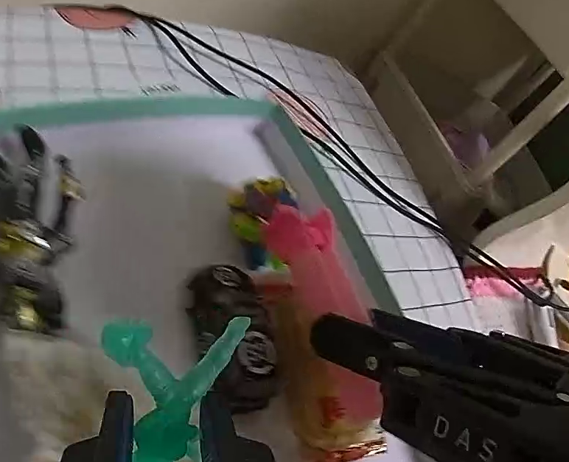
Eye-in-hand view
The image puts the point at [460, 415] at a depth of 10.2cm.
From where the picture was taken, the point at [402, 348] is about 15.4cm away.
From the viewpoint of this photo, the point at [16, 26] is 27.1cm away.
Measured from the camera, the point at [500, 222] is 36.1cm away.
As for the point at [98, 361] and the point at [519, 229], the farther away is the point at [519, 229].
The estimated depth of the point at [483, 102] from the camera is 69.5cm.
